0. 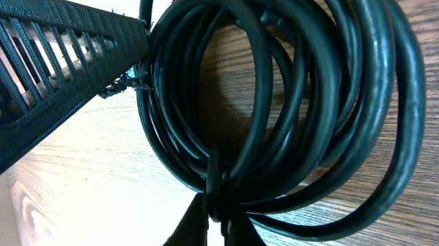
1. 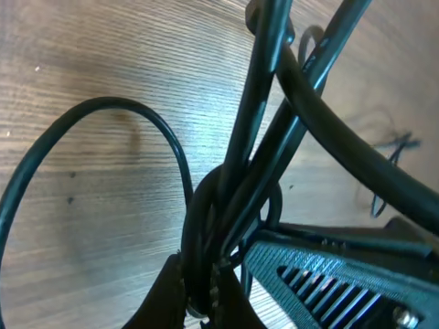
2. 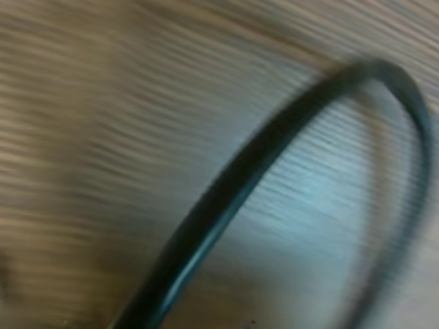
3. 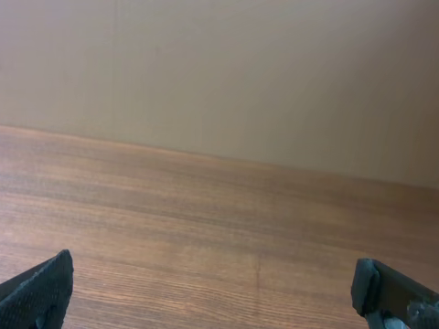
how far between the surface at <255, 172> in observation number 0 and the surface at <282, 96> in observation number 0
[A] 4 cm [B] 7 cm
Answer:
A
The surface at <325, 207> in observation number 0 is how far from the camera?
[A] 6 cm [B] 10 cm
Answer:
B
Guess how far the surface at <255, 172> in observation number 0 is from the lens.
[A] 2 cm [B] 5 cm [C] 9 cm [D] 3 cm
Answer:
C
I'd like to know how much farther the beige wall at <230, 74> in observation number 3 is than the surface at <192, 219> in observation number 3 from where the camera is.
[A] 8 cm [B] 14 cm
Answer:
B
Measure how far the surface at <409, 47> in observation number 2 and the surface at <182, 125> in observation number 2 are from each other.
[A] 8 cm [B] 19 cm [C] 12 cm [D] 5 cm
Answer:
A
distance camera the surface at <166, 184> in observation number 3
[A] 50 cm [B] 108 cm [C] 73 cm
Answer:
A
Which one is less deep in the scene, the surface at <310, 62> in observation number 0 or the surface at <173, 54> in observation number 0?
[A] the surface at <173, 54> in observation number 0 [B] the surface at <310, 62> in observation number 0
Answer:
B
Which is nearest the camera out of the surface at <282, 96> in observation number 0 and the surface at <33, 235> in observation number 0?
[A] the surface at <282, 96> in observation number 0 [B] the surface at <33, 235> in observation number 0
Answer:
A
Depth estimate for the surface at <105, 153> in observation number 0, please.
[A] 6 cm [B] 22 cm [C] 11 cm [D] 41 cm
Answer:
B
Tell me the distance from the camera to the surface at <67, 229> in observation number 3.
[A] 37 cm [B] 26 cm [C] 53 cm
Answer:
A
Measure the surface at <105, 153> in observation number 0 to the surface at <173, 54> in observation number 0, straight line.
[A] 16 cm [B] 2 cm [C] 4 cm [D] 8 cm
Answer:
A
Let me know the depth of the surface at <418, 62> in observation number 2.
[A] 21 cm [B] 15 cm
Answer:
B
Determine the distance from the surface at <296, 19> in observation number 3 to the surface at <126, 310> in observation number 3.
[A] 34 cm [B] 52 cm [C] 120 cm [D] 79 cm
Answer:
B
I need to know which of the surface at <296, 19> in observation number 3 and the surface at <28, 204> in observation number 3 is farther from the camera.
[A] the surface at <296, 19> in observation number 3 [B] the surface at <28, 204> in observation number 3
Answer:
A
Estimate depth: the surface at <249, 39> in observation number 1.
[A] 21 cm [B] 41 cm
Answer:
A
